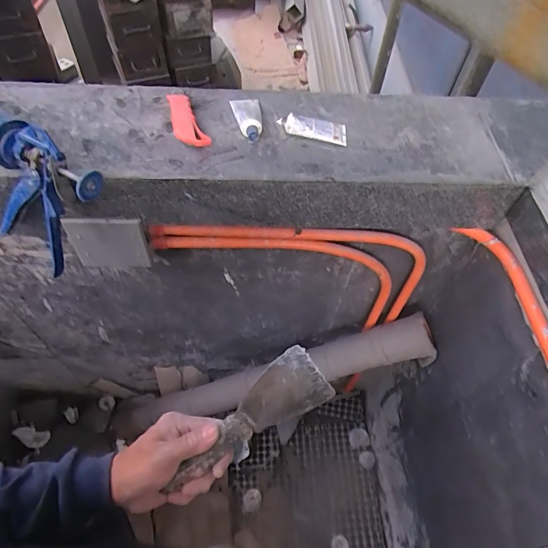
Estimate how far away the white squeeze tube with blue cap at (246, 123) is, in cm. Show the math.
Edges: (243, 99), (252, 142)
True size ≈ 6.8 cm
Apparent size = √((252 − 243)² + (142 − 99)²) = 44 px
Focal length ≈ 410 px
Distance = focal length × true size / apparent size = 410 × 6.8 / 44 = 63.4 cm
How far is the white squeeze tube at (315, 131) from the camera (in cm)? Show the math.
Edges: (276, 121), (346, 136)
True size ≈ 11.0 cm
Apparent size = √((346 − 276)² + (136 − 121)²) = 72 px
Distance = focal length × true size / apparent size = 410 × 11.0 / 72 = 62.6 cm
